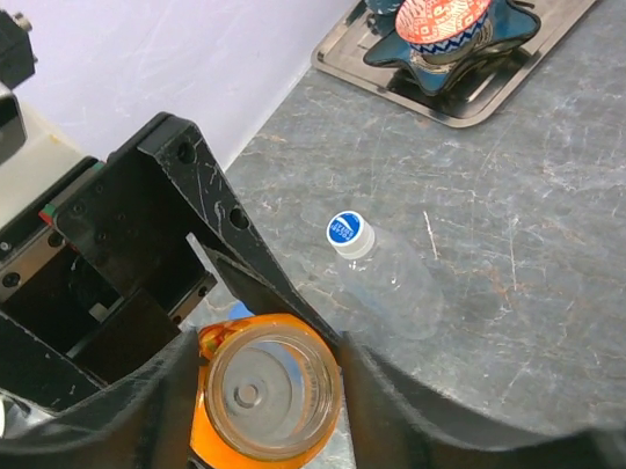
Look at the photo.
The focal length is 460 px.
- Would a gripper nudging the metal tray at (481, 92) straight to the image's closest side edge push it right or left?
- right
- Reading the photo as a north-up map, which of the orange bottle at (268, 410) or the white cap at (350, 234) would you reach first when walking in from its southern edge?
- the orange bottle
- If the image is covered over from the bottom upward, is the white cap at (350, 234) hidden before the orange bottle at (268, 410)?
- no
